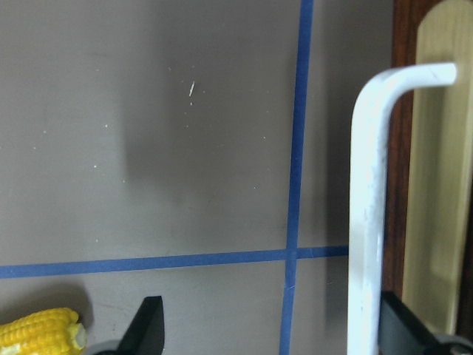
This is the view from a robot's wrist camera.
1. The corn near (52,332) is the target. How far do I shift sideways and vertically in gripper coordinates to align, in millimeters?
Left: 137 mm; down: 52 mm
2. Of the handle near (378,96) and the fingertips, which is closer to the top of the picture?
The handle near (378,96)
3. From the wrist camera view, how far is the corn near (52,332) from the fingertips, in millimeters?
Roughly 159 mm
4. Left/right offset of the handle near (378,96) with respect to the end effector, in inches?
Right: 1.4 in
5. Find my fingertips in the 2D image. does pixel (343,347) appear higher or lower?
Lower
